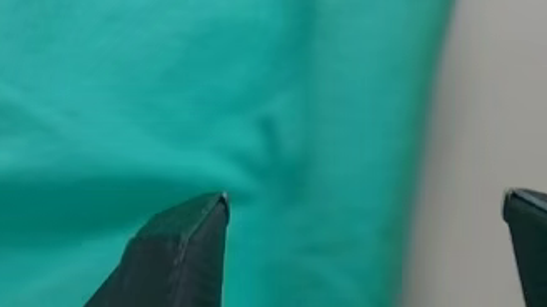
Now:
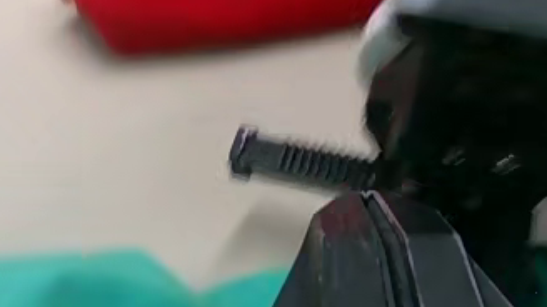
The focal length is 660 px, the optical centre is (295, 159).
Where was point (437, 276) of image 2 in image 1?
on the gripper
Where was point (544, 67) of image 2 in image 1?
out of view
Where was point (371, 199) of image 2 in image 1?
on the gripper
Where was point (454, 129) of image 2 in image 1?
out of view
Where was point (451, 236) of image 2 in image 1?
on the gripper
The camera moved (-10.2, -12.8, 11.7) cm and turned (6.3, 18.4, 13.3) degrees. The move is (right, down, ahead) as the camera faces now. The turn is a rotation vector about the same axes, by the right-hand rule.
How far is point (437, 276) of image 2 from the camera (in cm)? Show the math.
In image 1: it moves with the camera, so can't triangulate
Depth ≈ 6.9 cm
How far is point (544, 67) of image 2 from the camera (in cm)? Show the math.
In image 1: out of view, so can't triangulate
Depth ≈ 11.6 cm
